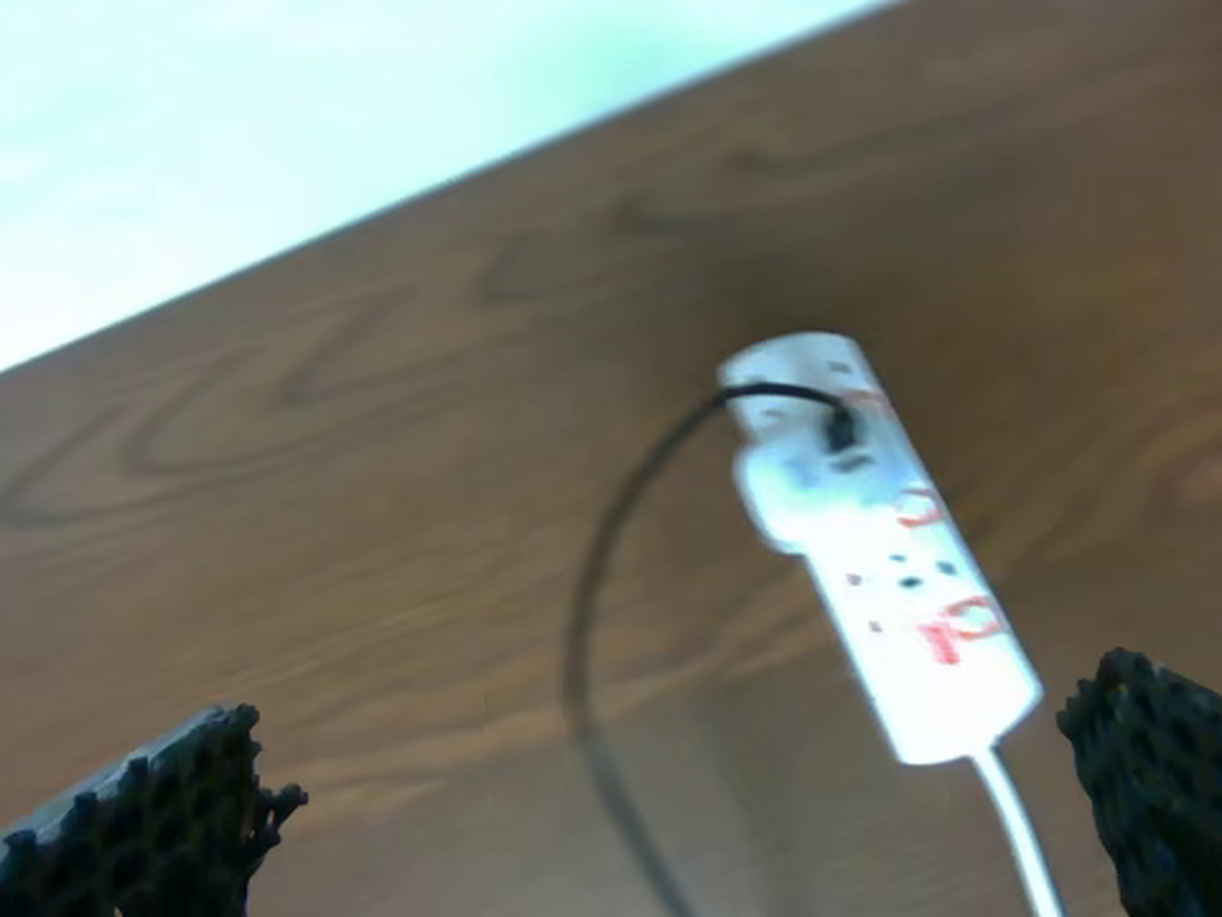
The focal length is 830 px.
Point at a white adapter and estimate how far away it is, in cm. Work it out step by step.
Location: (843, 508)
Edge pixels: (851, 658), (986, 585)
Apparent size = √((986 - 851)² + (658 - 585)²) = 153 px
True size ≈ 7.0 cm
Depth = focal length · true size / apparent size = 830 · 7.0 / 153 = 38.0 cm
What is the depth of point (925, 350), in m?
0.44
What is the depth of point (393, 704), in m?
0.41
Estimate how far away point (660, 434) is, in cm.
44.3
